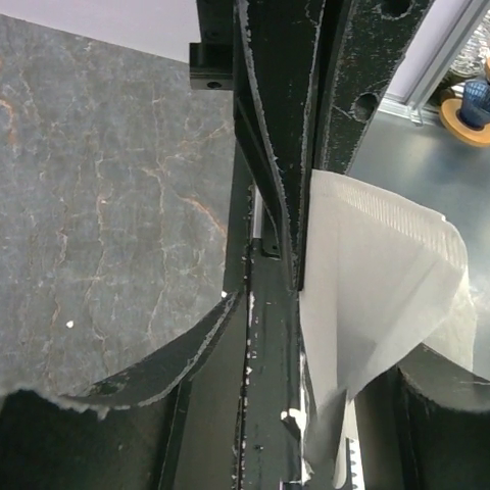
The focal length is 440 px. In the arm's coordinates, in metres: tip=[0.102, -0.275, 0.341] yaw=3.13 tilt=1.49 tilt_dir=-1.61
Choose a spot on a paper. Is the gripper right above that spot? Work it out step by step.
Paper: at (361, 327)
Going straight down, the gripper lands at: (199, 462)
Error right in the picture ≈ 0.006 m
Error up in the picture ≈ -0.025 m (measured in the arm's xy plane; from this camera angle, the point appears above the landing spot)
Picture right, in the arm's axes = (cos(yaw), sin(yaw)) = (cos(3.13), sin(3.13)) = (-1.000, 0.012)
Picture up, in the arm's axes = (-sin(yaw), cos(yaw)) = (-0.012, -1.000)
Move = error right * picture right + error up * picture up = 0.006 * (-1.000, 0.012) + (-0.025) * (-0.012, -1.000) = (-0.006, 0.025) m
Target = tip + move = (0.102, -0.275) + (-0.006, 0.025) = (0.096, -0.250) m
Distance to move = sqrt((-0.006)^2 + 0.025^2) = 0.026 m
Lined up (within 0.02 m)? 0.026 >= 0.02, so no
